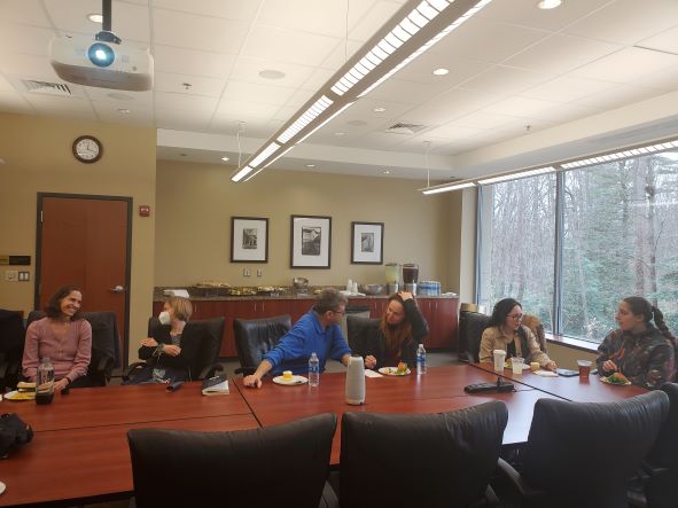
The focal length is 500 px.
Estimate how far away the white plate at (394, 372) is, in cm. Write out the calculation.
Edges: (378, 370), (411, 372)
Physical span ≈ 22.4 cm
Span in pixels = √((411 - 378)² + (372 - 370)²) = 33 px
Distance from the camera = focal length × physical span / span in pixels = 500 × 22.4 / 33 = 339.4 cm
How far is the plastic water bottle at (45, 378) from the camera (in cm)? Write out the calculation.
Edges: (45, 358), (44, 404)
Physical span ≈ 23.3 cm
Span in pixels = √((45 - 44)² + (404 - 358)²) = 46 px
Distance from the camera = focal length × physical span / span in pixels = 500 × 23.3 / 46 = 253.3 cm
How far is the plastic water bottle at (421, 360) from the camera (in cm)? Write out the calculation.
Edges: (421, 343), (421, 374)
Physical span ≈ 21.1 cm
Span in pixels = 374 - 343 = 31 px
Distance from the camera = focal length × physical span / span in pixels = 500 × 21.1 / 31 = 340.3 cm
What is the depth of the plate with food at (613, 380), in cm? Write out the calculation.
Edges: (599, 378), (631, 382)
Physical span ≈ 21.3 cm
Span in pixels = √((631 - 599)² + (382 - 378)²) = 32 px
Distance from the camera = focal length × physical span / span in pixels = 500 × 21.3 / 32 = 332.8 cm
